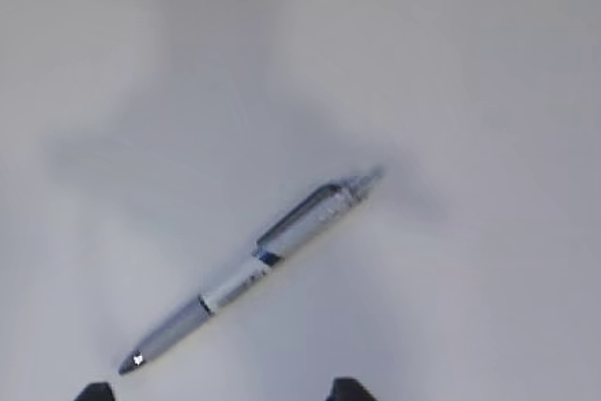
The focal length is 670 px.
how far forward along the tool axis is the pen at pixel (330,202) relative to the finger tips
In inches, please.
Approx. 7.0 inches.
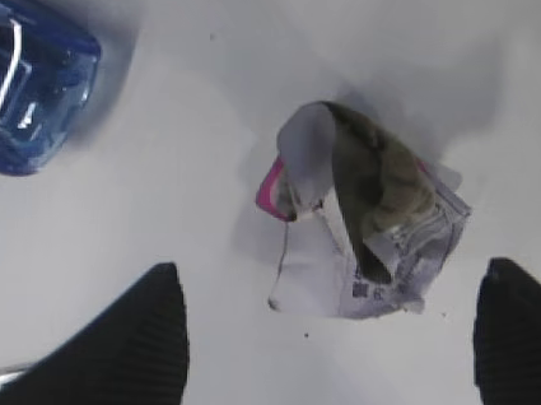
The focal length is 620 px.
how far forward along the tool axis is the blue pencil sharpener at pixel (10,66) relative to the finger tips
In inches, please.
Approx. 1.3 inches.
